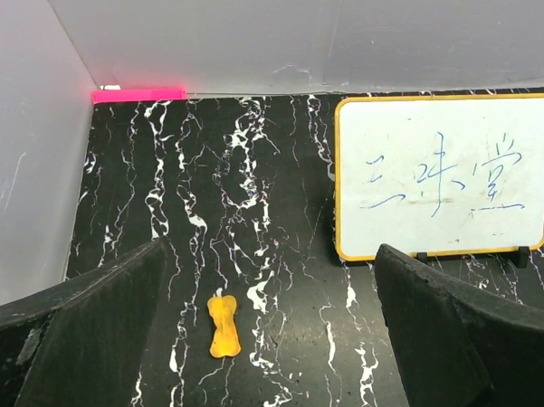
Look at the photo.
Estimate how far from the lens the spot at (x=328, y=79) is. In centimetres, please.
Answer: 62.6 cm
In this image, which is closer: the spot at (x=481, y=220) or the spot at (x=536, y=319)?
Answer: the spot at (x=536, y=319)
I'm trying to figure out if the spot at (x=259, y=200) or the spot at (x=77, y=285) is closer to the camera. Which?
Answer: the spot at (x=77, y=285)
